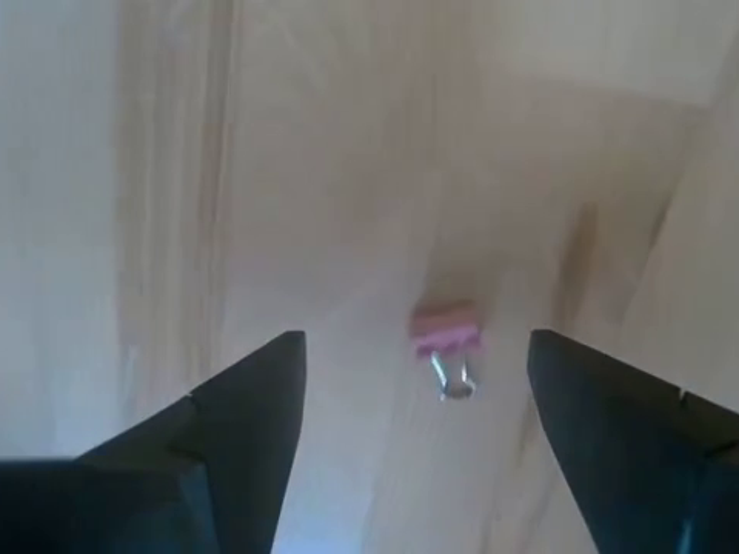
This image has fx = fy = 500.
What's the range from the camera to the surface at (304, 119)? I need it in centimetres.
9.9 centimetres
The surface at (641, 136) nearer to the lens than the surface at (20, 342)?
Yes
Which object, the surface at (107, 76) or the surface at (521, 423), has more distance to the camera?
The surface at (521, 423)
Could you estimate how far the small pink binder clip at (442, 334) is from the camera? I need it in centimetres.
11.4 centimetres
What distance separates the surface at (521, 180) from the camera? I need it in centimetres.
10.1 centimetres
